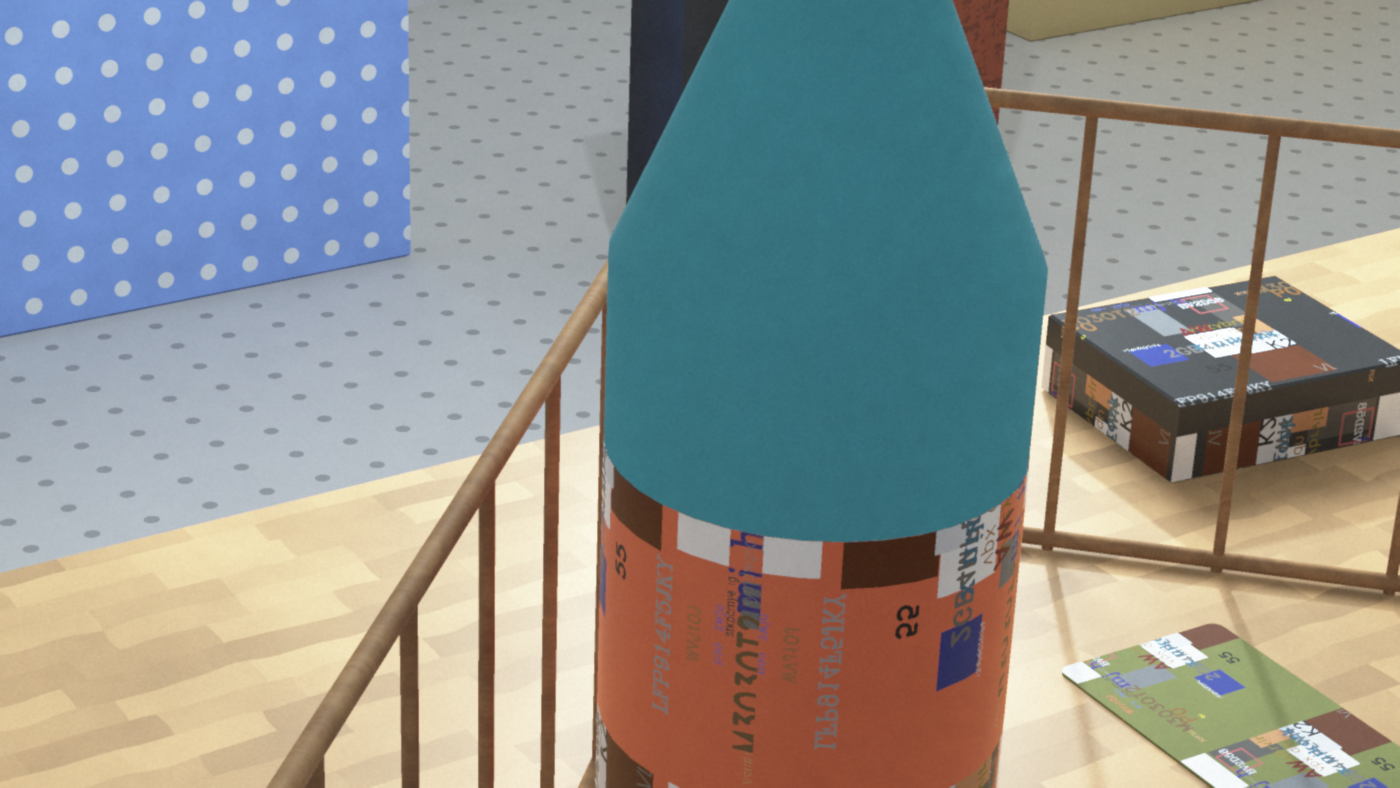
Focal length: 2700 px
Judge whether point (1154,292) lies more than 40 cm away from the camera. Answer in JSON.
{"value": true}
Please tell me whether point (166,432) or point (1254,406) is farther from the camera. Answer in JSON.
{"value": "point (166,432)"}
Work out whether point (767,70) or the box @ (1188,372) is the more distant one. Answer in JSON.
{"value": "box @ (1188,372)"}
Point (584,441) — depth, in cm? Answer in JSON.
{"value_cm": 82}
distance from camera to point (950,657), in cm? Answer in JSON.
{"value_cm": 47}
